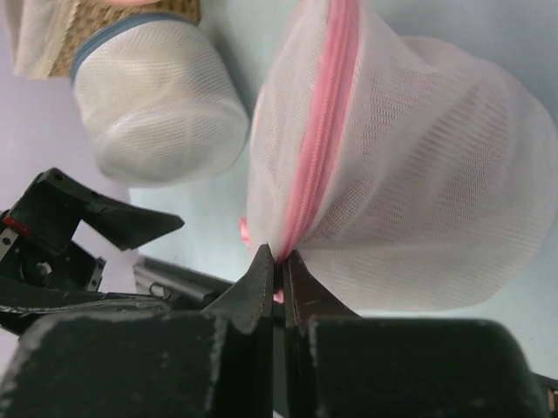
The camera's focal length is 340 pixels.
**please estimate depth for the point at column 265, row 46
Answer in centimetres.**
It's 34.9 cm away.

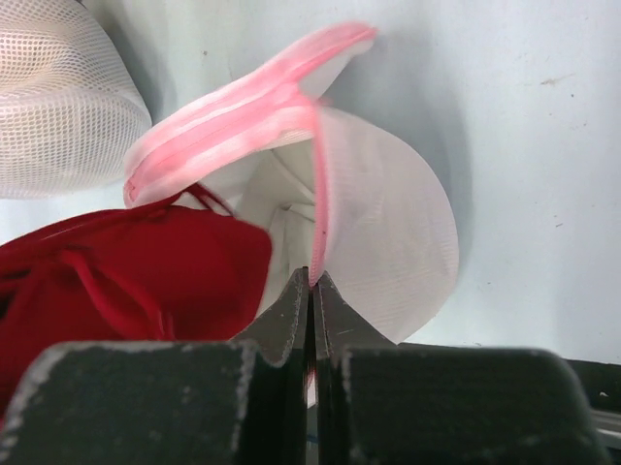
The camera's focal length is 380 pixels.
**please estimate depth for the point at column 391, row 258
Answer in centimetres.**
It's 19.0 cm away.

